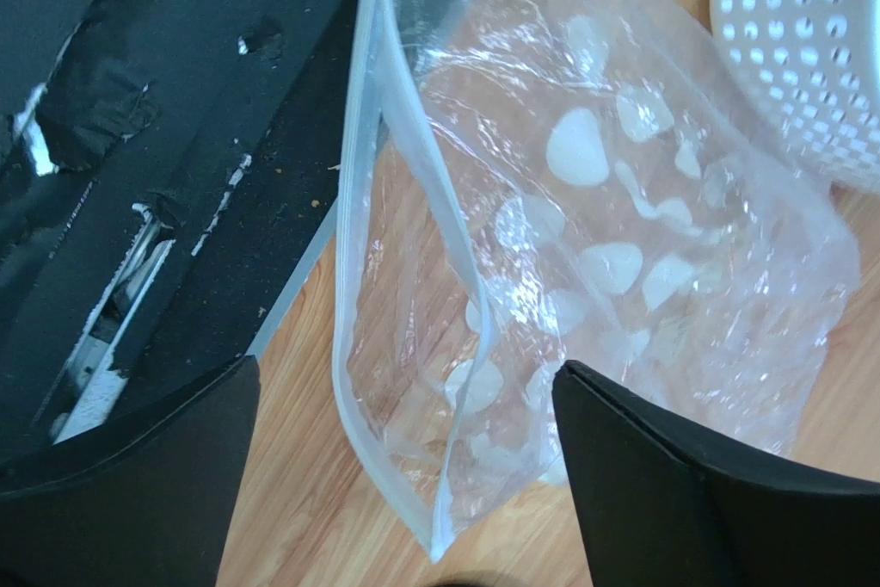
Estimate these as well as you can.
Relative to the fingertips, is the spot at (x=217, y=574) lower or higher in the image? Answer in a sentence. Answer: In the image, the spot at (x=217, y=574) appears lower than the fingertips.
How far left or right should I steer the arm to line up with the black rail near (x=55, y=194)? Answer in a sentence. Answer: The left/right displacement of the black rail near (x=55, y=194) relative to the tool tip is 0.107 m to the left.
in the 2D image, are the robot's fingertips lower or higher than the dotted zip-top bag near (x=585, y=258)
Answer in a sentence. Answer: In the 2D image, the robot's fingertips appear lower than the dotted zip-top bag near (x=585, y=258).
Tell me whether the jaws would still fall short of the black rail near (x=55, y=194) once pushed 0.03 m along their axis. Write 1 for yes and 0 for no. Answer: 1
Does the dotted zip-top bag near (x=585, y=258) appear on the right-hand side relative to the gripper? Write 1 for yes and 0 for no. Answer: 1
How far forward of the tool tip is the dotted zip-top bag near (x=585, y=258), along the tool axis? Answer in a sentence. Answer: Counting only the direction the gripper points, the dotted zip-top bag near (x=585, y=258) is ahead of the jaw tips by 0.107 m.
